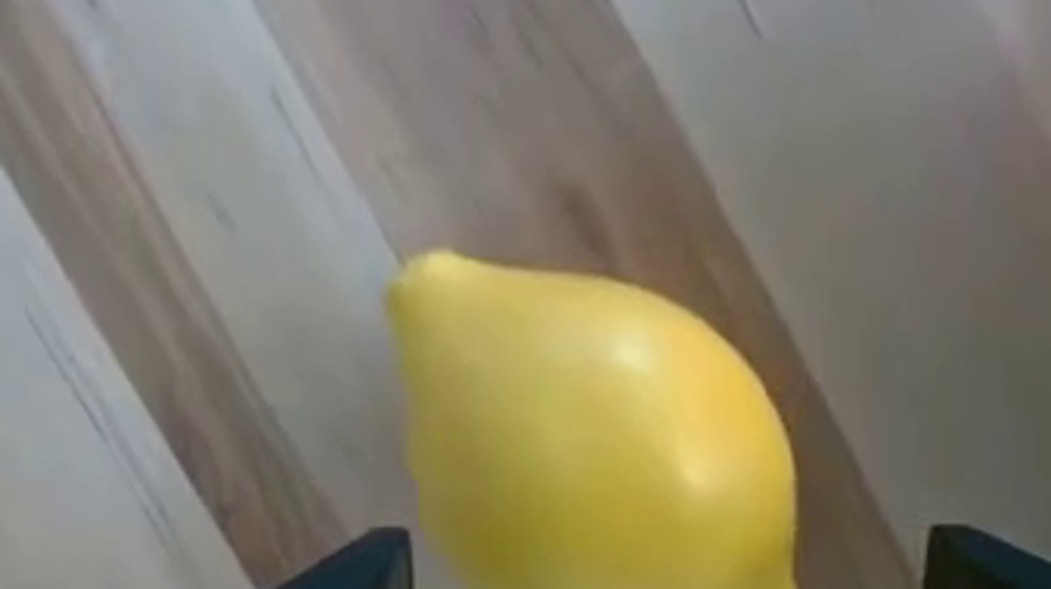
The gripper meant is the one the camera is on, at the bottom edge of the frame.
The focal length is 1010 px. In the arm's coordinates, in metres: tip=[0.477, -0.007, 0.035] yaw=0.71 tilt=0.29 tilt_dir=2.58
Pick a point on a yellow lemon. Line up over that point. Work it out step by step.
Yellow lemon: pixel (599, 457)
Going straight down, the gripper lands at: (673, 565)
Offset right in the picture ~ -0.008 m
Offset up in the picture ~ 0.012 m
Picture right, in the arm's axes = (cos(yaw), sin(yaw)) = (cos(0.71), sin(0.71)) = (0.758, 0.652)
Picture up, in the arm's axes = (-sin(yaw), cos(yaw)) = (-0.652, 0.758)
Move = offset right * picture right + offset up * picture up = -0.008 * (0.758, 0.652) + 0.012 * (-0.652, 0.758) = (-0.014, 0.004) m
Goal = tip + move = (0.477, -0.007) + (-0.014, 0.004) = (0.463, -0.003) m
Distance to move = sqrt((-0.014)**2 + 0.004**2) = 0.015 m
Lined up already (within 0.02 m)? 0.015 < 0.02, so yes
